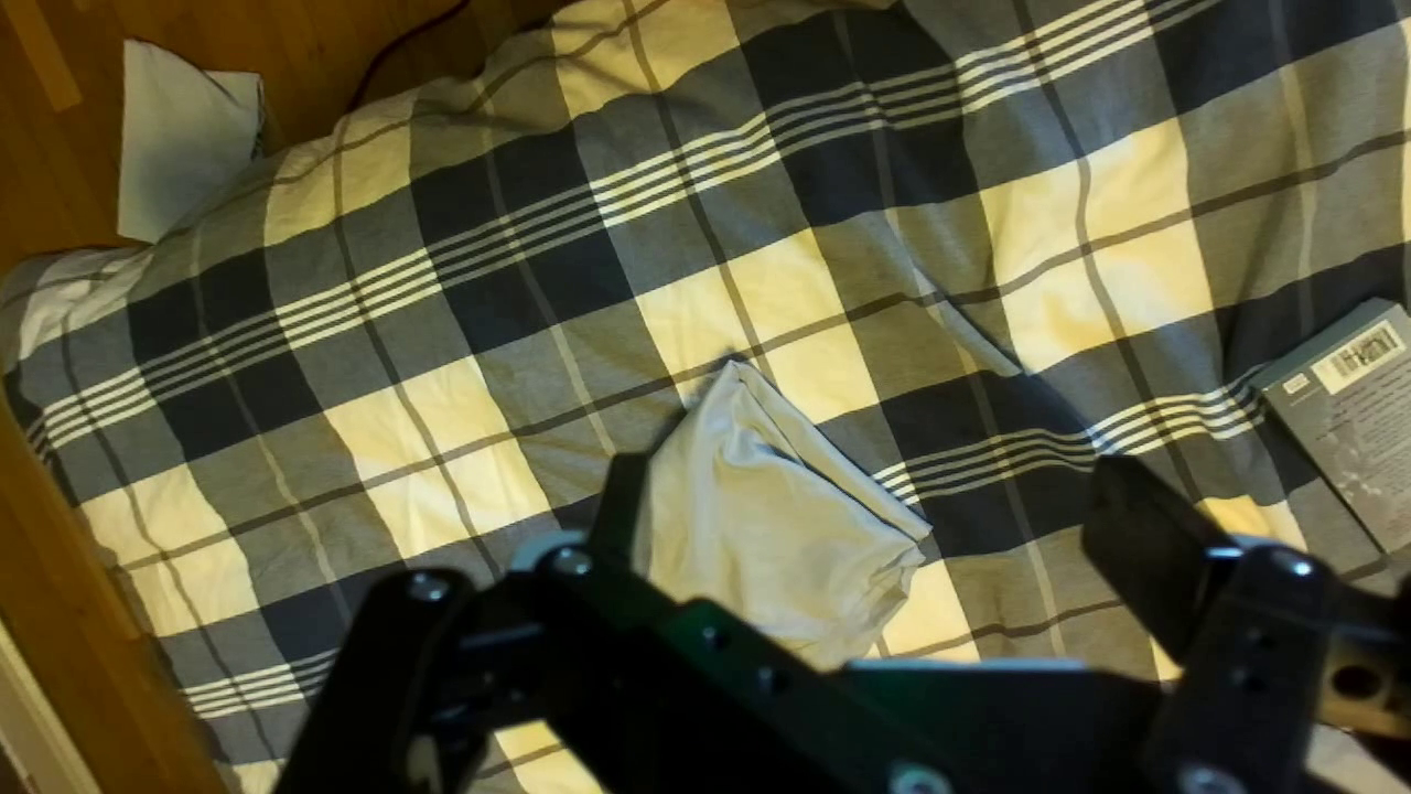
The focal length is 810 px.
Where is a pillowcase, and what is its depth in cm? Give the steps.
Location: (784, 530)
Edges: (662, 444), (890, 619)
Apparent size = √((890 − 662)² + (619 − 444)²) = 287 px
Real size ≈ 25.6 cm
Depth = focal length × real size / apparent size = 810 × 25.6 / 287 = 72.3 cm
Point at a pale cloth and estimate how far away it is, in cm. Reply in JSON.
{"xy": [186, 142], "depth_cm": 129.8}
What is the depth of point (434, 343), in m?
0.709
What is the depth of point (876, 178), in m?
0.620
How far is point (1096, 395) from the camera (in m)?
0.650
